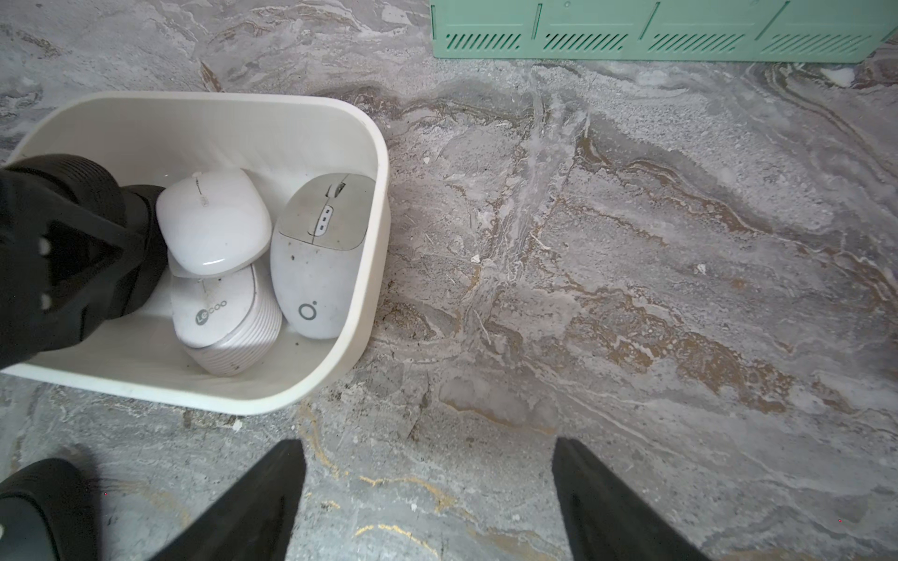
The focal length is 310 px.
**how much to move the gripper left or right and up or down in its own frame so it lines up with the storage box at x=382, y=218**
0.027 m left, 0.040 m up

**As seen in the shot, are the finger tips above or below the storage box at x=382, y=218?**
below

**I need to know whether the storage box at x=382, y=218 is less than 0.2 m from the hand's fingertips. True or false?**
true

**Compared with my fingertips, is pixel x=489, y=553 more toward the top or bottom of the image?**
bottom

